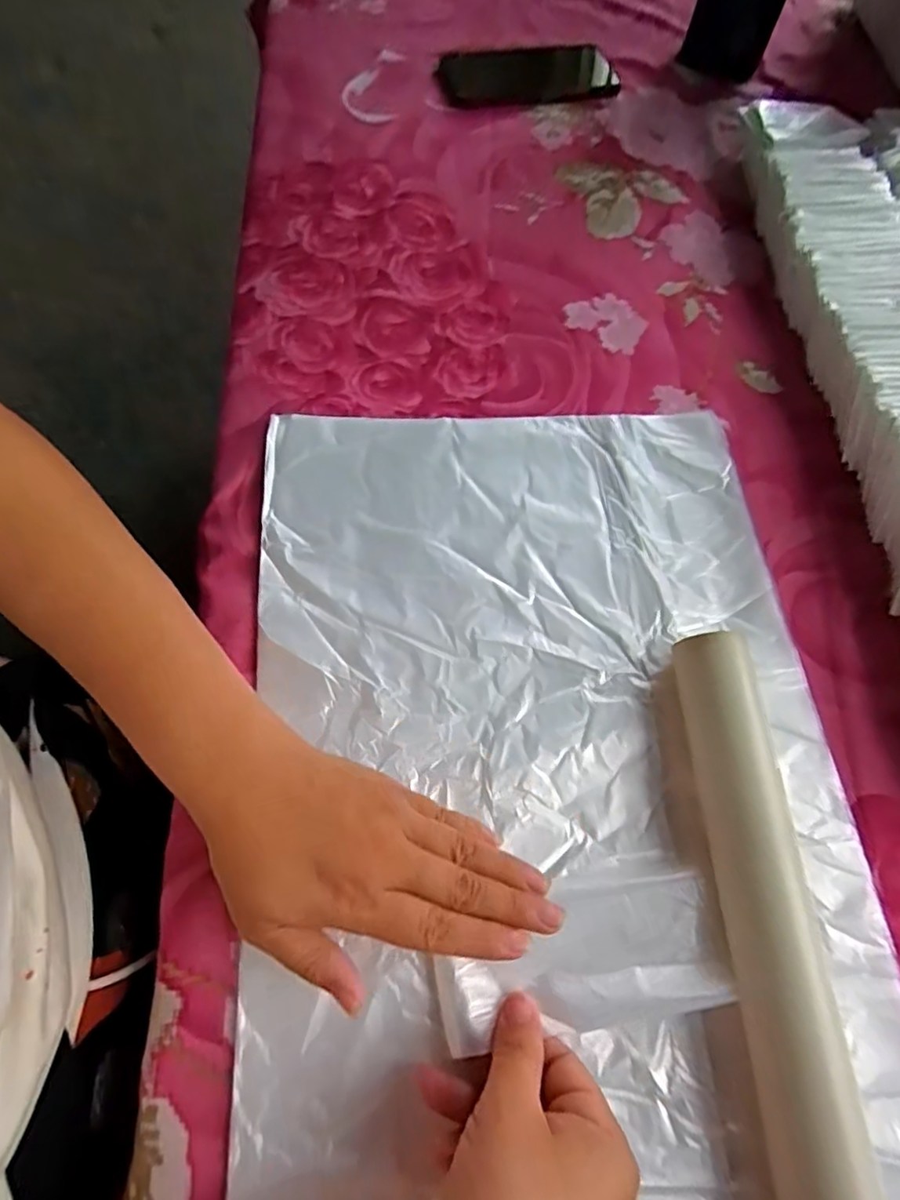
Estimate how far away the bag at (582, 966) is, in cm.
27.5
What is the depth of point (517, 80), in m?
0.553
